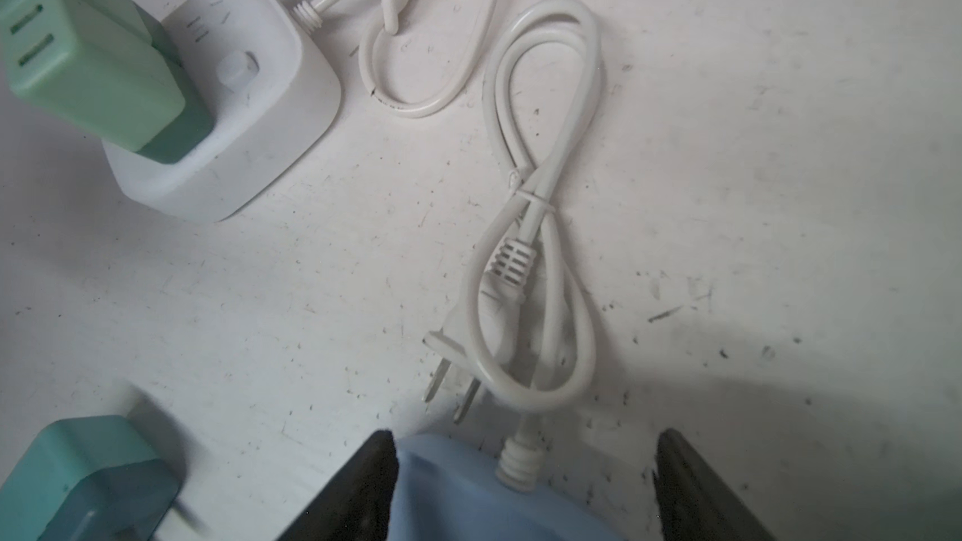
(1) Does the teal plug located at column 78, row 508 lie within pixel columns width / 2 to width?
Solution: no
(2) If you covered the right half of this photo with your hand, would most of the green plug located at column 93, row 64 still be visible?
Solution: yes
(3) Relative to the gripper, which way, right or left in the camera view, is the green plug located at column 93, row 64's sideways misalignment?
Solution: left
